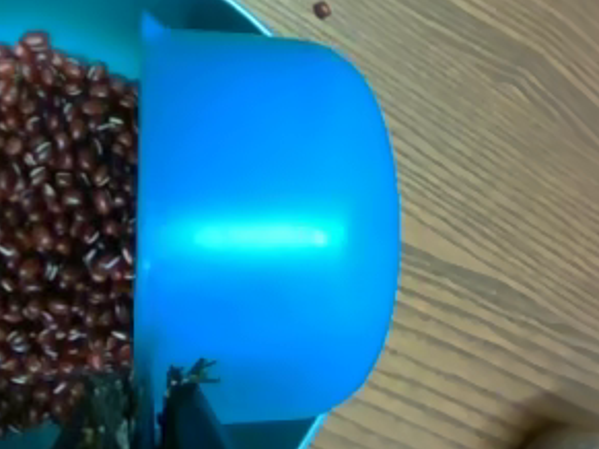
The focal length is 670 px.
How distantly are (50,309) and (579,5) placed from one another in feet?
0.923

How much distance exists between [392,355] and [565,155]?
0.412 feet

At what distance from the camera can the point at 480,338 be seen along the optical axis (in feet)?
1.086

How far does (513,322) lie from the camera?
33.7 centimetres

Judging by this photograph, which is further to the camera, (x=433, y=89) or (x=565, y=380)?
(x=565, y=380)

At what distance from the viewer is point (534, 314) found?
1.121ft

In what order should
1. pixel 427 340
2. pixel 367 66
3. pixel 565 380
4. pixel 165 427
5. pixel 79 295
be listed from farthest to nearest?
1. pixel 565 380
2. pixel 427 340
3. pixel 367 66
4. pixel 79 295
5. pixel 165 427

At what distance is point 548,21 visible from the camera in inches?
13.09

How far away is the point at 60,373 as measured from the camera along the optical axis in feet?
0.674

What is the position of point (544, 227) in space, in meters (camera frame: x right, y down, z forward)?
(0.111, 0.000, 0.340)

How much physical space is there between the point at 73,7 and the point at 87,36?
0.049 ft

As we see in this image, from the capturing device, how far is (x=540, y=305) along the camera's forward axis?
0.342 meters

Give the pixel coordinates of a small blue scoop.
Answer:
(260, 227)

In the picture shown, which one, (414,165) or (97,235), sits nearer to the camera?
(97,235)

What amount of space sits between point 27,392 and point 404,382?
17.4 centimetres

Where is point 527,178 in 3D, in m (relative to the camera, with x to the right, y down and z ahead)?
(0.103, -0.022, 0.335)

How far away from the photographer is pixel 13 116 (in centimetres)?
19.2

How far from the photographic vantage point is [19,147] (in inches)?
7.61
